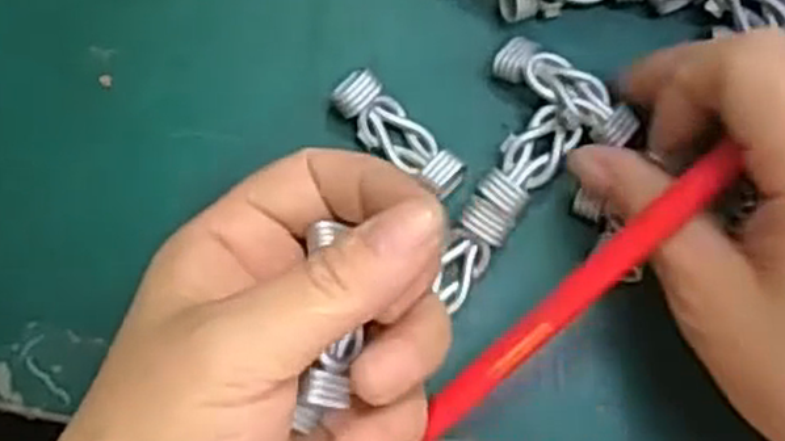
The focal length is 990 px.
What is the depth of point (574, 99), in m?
0.290
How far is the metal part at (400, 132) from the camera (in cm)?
29.6
